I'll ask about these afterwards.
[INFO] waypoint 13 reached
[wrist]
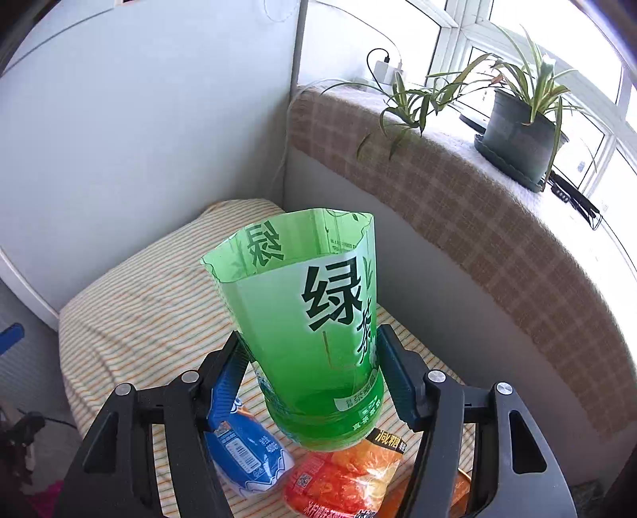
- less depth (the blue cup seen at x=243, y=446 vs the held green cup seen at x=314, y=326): The held green cup.
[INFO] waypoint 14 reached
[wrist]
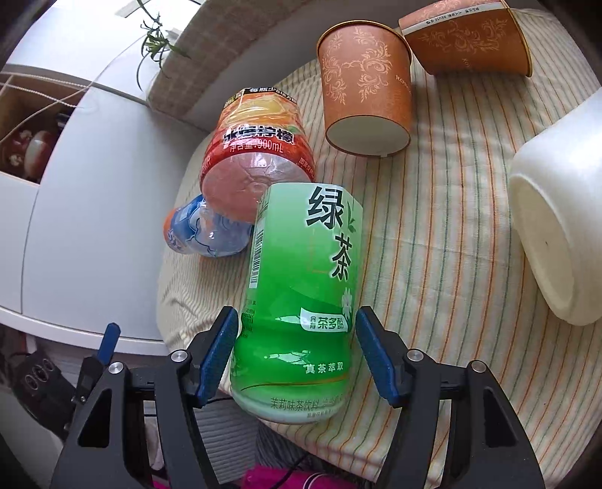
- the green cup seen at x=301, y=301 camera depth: 98 mm.
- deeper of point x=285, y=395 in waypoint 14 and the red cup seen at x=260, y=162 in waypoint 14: The red cup seen at x=260, y=162 in waypoint 14.
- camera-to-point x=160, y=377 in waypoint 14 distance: 60 mm.
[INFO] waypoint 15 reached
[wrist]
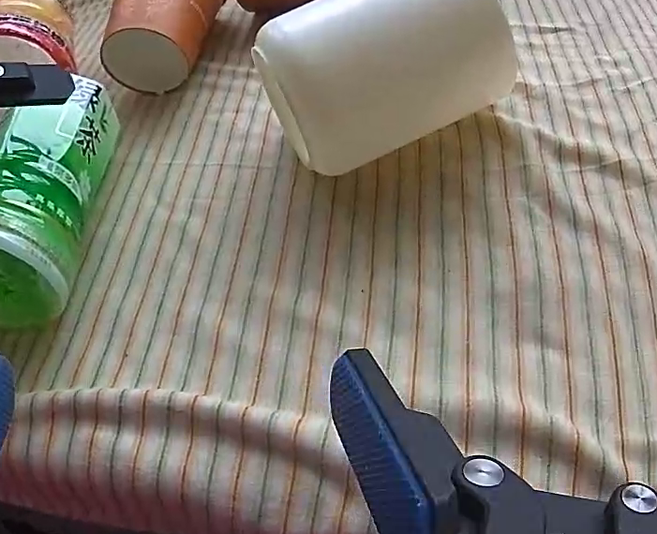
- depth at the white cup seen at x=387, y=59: 205 mm.
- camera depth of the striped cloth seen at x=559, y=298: 197 mm.
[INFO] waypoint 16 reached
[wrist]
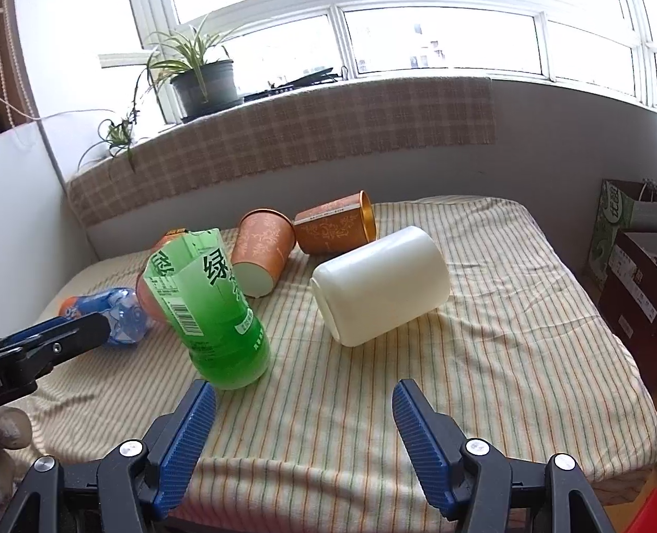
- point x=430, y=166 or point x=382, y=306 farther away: Point x=430, y=166.
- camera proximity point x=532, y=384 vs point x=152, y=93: Point x=532, y=384.
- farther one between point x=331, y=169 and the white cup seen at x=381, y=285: Point x=331, y=169.
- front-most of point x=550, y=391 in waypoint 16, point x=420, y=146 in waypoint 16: Point x=550, y=391 in waypoint 16.
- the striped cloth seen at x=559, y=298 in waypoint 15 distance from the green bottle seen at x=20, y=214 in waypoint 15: 200 mm.
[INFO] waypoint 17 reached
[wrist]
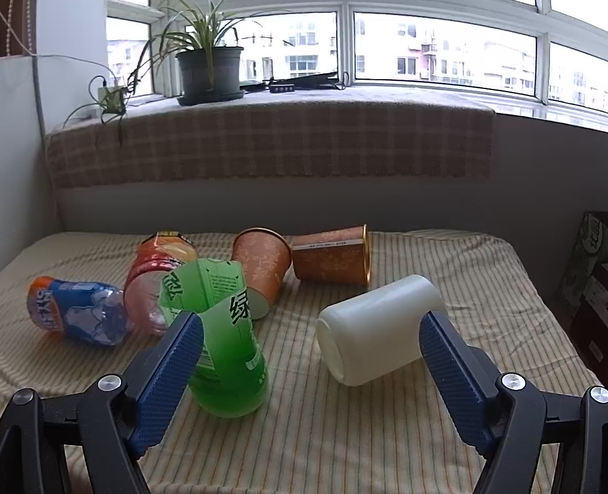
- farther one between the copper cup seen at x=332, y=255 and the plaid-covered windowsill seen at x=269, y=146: The plaid-covered windowsill.
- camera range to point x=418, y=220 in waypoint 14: 118 mm.
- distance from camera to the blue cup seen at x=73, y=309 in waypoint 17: 273 mm.
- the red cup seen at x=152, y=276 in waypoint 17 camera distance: 288 mm.
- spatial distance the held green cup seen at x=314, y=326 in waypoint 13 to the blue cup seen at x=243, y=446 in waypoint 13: 149 mm.
